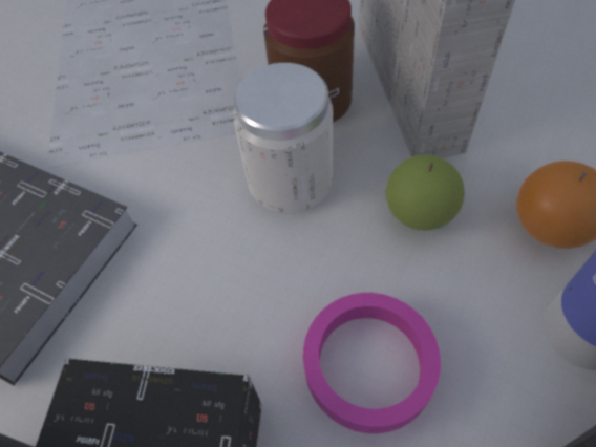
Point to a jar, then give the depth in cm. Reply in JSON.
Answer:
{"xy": [314, 37], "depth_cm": 44.6}

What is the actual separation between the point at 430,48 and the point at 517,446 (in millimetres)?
296

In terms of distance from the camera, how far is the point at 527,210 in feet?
1.400

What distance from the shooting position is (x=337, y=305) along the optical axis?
409 mm

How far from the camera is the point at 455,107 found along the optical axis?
1.489ft

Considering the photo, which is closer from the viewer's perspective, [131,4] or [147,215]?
[147,215]

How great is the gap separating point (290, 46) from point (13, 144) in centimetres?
32.0

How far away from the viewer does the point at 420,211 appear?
0.428 metres

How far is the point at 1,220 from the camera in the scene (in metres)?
0.464

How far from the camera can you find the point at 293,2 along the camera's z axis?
47.1 centimetres

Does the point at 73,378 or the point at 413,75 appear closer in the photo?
the point at 73,378

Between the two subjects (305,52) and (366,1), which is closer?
(305,52)

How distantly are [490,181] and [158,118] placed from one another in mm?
344

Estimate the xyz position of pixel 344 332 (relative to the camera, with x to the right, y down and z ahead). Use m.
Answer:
(0.037, 0.087, 0.423)

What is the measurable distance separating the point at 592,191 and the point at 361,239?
0.183m

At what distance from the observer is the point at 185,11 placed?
66.2 cm

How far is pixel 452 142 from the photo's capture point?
1.619 feet

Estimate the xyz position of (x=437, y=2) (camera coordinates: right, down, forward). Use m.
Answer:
(0.100, -0.158, 0.377)
